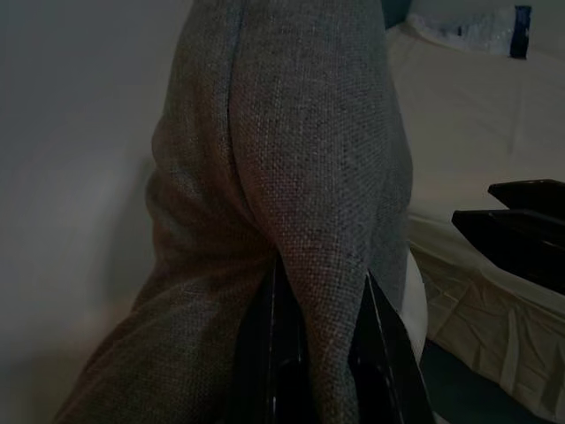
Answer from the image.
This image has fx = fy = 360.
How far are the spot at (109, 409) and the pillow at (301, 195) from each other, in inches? 2.9in
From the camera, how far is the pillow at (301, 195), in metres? 0.078m
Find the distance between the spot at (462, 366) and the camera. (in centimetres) 56.1cm
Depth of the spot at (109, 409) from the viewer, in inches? 3.6in
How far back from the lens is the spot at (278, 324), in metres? 0.068m
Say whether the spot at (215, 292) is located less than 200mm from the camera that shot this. Yes
